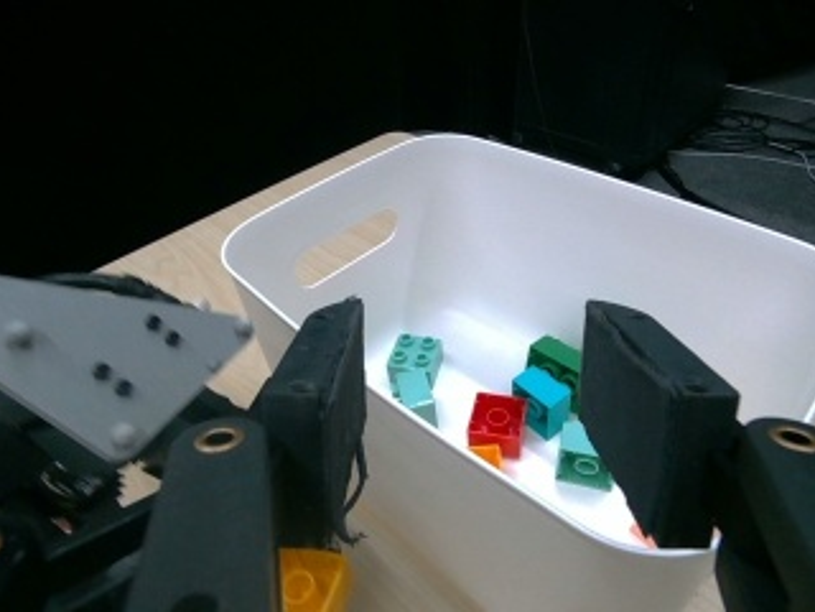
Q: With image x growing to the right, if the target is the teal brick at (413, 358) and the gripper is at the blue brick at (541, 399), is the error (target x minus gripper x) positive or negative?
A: negative
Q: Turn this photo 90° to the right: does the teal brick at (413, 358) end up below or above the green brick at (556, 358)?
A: above
